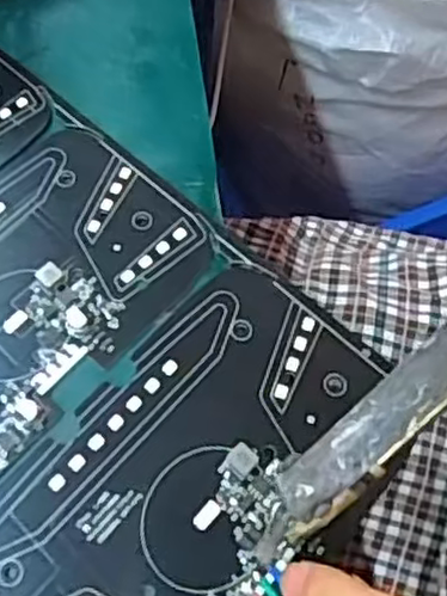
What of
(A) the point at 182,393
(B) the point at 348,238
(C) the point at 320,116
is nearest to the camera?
(A) the point at 182,393

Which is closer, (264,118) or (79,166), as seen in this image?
(79,166)

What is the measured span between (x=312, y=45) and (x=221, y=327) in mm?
528

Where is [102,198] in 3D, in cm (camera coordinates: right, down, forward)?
(-4.1, -3.4, 25.6)

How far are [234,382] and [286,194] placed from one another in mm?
683

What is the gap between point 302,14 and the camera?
0.69 metres

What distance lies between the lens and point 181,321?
0.789 feet

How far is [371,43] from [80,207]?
508 millimetres

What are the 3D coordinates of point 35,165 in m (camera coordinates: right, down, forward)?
(-0.066, -0.046, 0.261)

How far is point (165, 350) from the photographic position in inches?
9.31

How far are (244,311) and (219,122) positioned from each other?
622mm

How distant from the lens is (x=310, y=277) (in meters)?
0.36

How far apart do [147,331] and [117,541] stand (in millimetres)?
59

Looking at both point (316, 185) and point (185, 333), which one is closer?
point (185, 333)

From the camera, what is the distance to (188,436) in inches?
8.94

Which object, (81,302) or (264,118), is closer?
(81,302)

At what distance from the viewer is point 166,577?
0.21 m

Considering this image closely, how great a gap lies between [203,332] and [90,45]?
126mm

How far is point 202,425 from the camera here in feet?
0.75

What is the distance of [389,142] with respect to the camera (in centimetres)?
81.8

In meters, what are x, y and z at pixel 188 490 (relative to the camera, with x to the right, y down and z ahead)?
(-0.010, 0.052, 0.222)

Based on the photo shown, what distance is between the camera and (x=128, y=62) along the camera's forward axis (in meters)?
0.28

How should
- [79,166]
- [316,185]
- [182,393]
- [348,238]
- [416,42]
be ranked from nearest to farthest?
1. [182,393]
2. [79,166]
3. [348,238]
4. [416,42]
5. [316,185]
